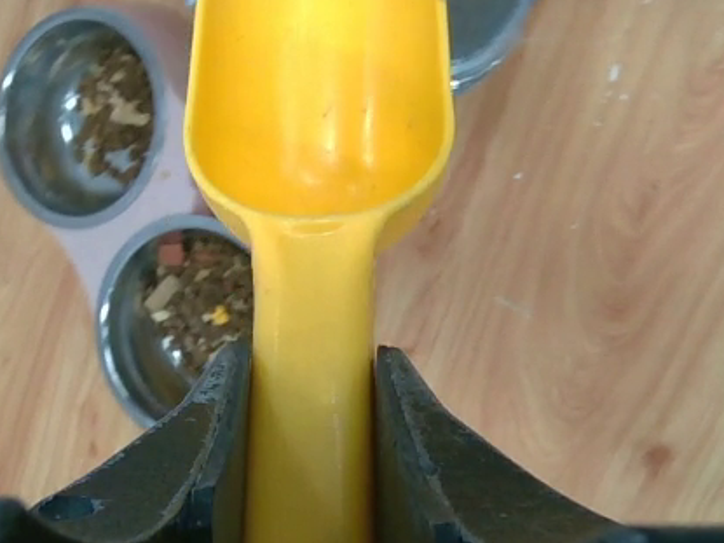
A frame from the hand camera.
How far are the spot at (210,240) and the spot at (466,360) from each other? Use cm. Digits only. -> 16
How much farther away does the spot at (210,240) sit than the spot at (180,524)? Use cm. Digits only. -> 37
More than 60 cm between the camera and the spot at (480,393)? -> no
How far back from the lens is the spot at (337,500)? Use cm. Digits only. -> 12
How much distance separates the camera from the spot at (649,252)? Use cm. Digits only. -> 39
